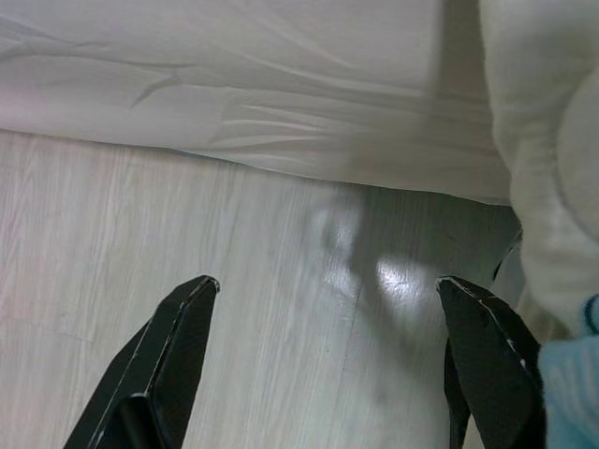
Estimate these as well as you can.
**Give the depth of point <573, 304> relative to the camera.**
That's 8.4 cm.

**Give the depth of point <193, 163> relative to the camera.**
That's 55.8 cm.

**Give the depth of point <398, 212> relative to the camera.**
That's 49.1 cm.

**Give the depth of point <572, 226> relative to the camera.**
That's 7.9 cm.

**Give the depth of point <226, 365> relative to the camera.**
That's 53.7 cm.

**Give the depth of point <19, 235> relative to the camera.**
That's 62.1 cm.

